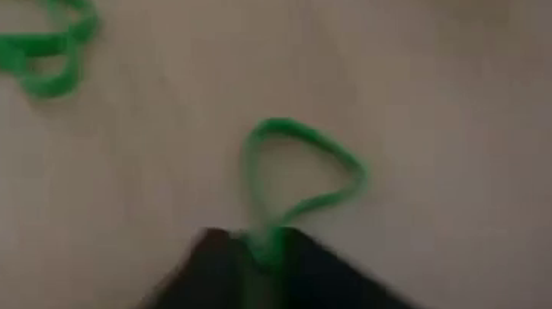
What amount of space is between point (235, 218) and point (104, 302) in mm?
30

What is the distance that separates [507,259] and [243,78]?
0.063 metres

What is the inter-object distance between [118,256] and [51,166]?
2.3 cm

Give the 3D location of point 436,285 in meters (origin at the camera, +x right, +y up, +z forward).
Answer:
(0.030, -0.024, 0.095)

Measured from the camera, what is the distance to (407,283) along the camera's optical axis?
0.319ft

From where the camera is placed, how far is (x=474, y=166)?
0.102 metres

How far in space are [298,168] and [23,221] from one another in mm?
55

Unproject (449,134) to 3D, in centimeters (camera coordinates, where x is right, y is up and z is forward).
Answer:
(3.4, 0.4, 10.4)

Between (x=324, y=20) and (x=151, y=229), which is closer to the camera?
(x=151, y=229)

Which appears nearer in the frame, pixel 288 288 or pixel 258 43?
pixel 288 288

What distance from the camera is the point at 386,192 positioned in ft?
0.326

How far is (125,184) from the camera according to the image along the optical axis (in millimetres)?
96

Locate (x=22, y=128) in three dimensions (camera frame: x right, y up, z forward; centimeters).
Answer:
(-5.4, 0.6, 9.9)

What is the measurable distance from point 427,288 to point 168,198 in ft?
0.170

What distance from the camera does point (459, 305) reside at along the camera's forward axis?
9.4 centimetres

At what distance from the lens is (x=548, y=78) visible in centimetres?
11.6

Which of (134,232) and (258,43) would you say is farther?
(258,43)

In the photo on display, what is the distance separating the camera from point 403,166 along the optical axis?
10.2 cm

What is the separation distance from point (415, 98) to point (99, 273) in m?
0.072

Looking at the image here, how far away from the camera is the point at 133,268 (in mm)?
91

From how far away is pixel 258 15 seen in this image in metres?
0.117
